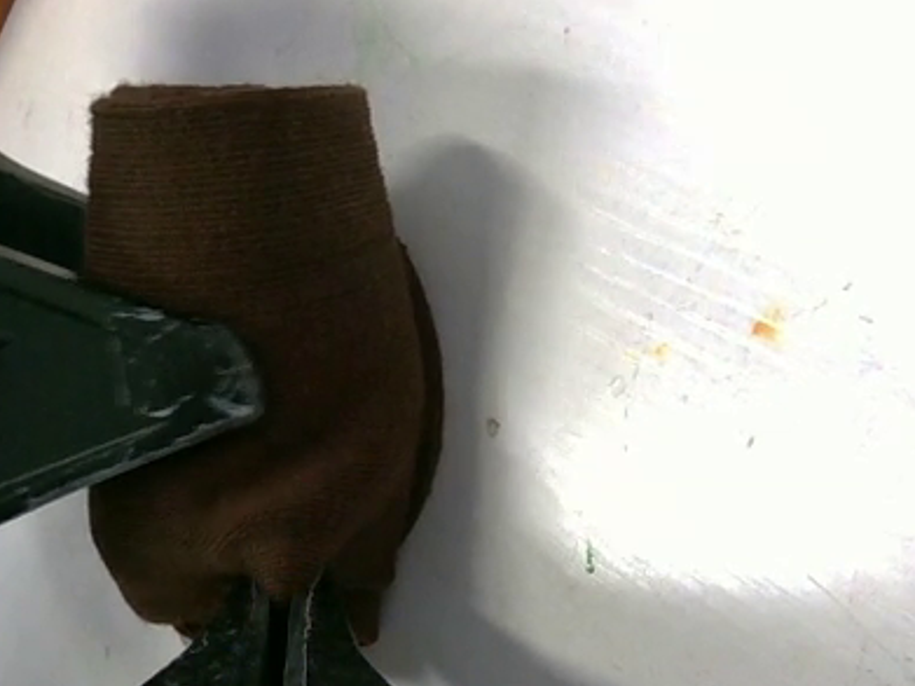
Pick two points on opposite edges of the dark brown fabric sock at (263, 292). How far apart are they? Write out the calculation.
Real size ≈ 6.6 cm
Endpoints: (263, 90), (263, 588)
Size in the image = 588 - 90 = 498 px
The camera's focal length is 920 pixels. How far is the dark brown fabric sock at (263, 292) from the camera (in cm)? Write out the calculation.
Depth = focal length * real size / size in the image = 920 * 6.6 / 498 = 12.2 cm
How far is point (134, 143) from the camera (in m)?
0.12
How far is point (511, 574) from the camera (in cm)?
13.8
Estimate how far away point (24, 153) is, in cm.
27.6
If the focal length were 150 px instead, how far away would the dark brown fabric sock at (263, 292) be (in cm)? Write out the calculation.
Depth = focal length * real size / size in the image = 150 * 6.6 / 498 = 2.0 cm
